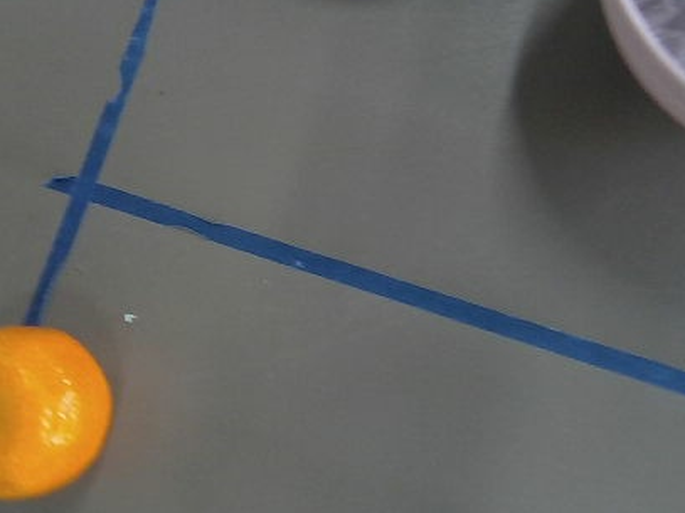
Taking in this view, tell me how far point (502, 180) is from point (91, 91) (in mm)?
208

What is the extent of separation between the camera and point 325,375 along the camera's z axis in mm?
359

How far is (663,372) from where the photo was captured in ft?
1.125

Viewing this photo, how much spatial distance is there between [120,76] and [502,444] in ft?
0.839

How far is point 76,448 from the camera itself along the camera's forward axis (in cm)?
33.5

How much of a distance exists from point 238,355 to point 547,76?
0.196m

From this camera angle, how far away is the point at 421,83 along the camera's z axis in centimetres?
37.2

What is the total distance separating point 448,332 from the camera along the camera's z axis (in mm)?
355

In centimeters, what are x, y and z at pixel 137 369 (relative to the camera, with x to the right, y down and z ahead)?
(-9.7, 5.3, 36.9)

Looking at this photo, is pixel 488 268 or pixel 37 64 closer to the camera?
pixel 488 268

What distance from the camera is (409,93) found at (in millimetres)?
372

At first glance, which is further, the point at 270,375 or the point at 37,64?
the point at 37,64

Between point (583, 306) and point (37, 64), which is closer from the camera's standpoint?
point (583, 306)

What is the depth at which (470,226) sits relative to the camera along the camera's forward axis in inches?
14.20

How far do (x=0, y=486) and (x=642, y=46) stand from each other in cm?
30.6

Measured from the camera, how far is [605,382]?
0.345 m

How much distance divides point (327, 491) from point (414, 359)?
72mm

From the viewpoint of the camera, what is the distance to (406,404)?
353 millimetres

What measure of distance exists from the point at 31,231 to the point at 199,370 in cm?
11.0

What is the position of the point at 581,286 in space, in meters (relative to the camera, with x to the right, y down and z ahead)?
(0.108, 0.014, 0.351)

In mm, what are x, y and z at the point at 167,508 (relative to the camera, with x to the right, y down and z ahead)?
(-80, 116, 359)
